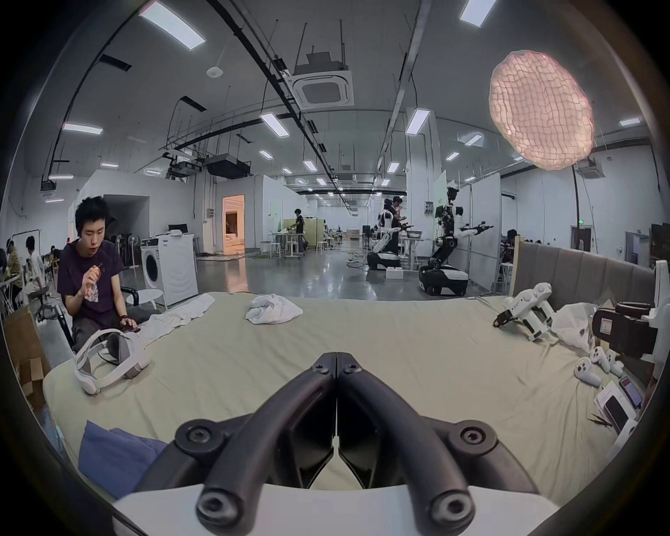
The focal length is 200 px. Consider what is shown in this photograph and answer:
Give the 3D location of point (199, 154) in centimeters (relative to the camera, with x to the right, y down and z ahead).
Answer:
(-499.7, -420.9, 534.0)

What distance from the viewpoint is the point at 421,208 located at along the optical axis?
5.405m

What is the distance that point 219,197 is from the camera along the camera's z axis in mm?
6566

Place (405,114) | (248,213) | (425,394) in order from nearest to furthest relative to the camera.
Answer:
(425,394)
(405,114)
(248,213)

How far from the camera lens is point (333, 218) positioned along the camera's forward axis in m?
7.359

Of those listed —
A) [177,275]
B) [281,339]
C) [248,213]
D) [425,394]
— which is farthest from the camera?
[248,213]

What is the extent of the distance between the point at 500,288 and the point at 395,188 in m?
5.608

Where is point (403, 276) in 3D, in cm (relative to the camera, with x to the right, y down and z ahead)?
(130.7, 14.8, 365.2)

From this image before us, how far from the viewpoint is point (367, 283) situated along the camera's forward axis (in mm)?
3235

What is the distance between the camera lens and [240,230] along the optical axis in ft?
22.766

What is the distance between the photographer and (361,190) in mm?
6968

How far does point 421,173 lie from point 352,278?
13.914ft

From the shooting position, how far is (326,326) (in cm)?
73.4

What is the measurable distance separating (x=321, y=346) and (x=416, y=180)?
20.174 feet

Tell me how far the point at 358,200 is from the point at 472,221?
474.8cm

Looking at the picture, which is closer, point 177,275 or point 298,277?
point 177,275

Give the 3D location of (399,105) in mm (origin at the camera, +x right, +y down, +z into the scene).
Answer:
(1609, -4103, 3697)

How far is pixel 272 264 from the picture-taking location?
15.981 ft

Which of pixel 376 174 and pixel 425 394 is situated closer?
pixel 425 394

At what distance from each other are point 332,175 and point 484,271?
6.520 meters

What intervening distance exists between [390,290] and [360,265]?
77.85 inches

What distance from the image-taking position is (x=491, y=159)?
5567 millimetres

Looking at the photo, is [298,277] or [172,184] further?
[172,184]
